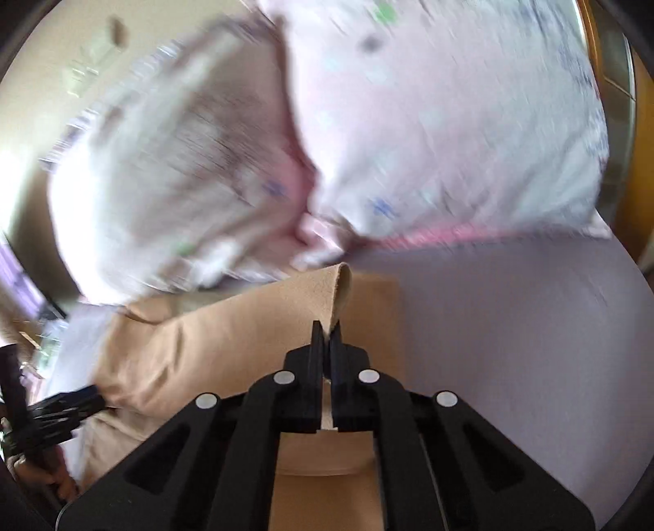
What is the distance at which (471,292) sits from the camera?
216mm

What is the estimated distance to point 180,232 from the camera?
0.262 meters

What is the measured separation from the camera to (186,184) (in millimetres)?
238

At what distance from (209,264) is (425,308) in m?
0.245

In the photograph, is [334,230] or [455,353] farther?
[334,230]

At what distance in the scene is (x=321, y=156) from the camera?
24.6cm

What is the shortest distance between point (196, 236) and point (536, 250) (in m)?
0.389

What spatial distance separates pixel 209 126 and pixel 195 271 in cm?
17.5

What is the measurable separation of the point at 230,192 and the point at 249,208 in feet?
0.092

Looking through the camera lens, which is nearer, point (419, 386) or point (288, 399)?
point (288, 399)

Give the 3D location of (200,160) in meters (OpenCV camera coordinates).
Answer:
(-0.132, -0.115, 0.230)

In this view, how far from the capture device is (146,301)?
300 millimetres

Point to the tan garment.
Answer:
[245,334]

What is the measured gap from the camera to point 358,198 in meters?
0.252

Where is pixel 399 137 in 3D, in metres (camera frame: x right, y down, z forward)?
(0.068, -0.118, 0.201)

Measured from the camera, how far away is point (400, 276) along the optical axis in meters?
0.256

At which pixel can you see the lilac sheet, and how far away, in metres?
(510, 326), 0.176 metres

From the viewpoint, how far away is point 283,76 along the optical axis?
0.223 metres
